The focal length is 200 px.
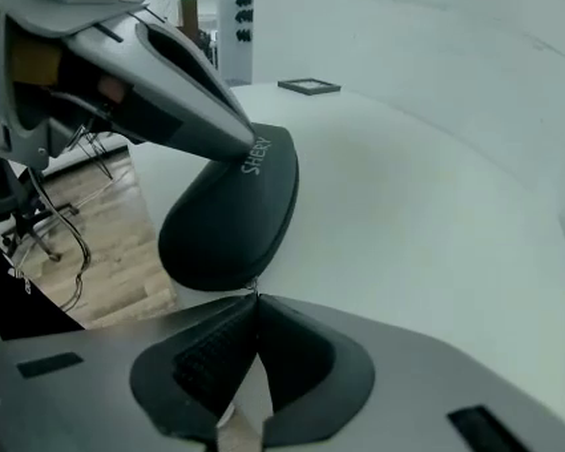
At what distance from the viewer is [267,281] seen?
5.30 inches

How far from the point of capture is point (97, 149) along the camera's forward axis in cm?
140.9

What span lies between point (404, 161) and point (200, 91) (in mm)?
289

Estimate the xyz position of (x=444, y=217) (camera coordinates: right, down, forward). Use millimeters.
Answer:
(183, -5, 196)

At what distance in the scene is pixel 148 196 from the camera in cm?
16.4

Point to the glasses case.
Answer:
(227, 210)

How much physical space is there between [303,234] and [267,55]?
0.911m

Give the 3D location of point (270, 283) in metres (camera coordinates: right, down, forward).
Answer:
(-0.008, 0.039, 0.133)

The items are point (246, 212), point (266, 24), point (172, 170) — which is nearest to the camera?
point (246, 212)

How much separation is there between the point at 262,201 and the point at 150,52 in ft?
0.294

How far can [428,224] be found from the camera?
0.612ft

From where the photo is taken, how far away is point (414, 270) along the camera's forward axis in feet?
0.497

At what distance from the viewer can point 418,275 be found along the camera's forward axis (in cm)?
14.8

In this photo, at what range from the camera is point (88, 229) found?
974mm

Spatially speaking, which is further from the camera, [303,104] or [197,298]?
[303,104]

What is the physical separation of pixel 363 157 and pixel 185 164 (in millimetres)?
229

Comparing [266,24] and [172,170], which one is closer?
[172,170]

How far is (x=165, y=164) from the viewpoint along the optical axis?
199mm
